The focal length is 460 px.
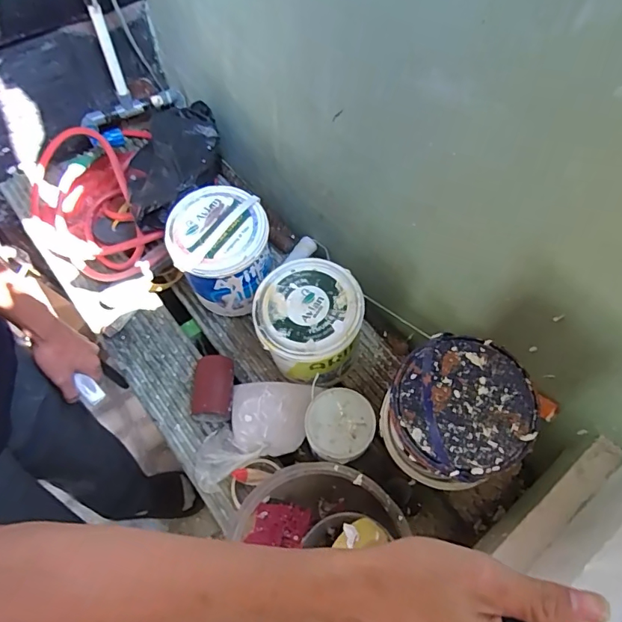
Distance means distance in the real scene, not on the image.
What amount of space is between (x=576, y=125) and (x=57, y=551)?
503 mm

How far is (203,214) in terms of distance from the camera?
818 millimetres

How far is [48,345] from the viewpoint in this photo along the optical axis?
0.59 metres

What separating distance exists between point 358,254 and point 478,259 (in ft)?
0.93

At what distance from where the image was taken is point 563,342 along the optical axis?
56.4cm

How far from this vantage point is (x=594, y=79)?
36.7 centimetres

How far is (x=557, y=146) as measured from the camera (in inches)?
16.61

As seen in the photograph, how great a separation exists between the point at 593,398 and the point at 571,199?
27.3cm

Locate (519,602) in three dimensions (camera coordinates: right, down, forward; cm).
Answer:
(10.6, 14.7, 23.5)

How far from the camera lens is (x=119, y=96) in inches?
39.52

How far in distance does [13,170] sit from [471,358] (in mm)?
1086

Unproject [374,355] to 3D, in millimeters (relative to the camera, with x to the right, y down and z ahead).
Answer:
(123, 86, 903)

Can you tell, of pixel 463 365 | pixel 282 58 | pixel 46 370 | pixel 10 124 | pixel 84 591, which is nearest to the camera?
pixel 84 591

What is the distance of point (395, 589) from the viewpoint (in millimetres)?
243

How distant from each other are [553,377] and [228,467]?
0.52 m

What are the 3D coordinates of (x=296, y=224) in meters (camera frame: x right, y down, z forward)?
(-0.031, -0.185, 0.997)

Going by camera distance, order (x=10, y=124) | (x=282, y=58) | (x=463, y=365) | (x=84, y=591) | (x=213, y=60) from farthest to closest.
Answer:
(x=10, y=124) → (x=213, y=60) → (x=282, y=58) → (x=463, y=365) → (x=84, y=591)

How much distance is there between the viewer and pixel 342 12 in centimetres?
54.8

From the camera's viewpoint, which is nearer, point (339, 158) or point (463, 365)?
point (463, 365)

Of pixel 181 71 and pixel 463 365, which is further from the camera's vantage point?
pixel 181 71

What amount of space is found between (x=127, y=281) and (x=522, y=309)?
2.361ft

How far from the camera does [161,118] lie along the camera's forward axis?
0.91m

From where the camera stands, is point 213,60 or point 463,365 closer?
point 463,365
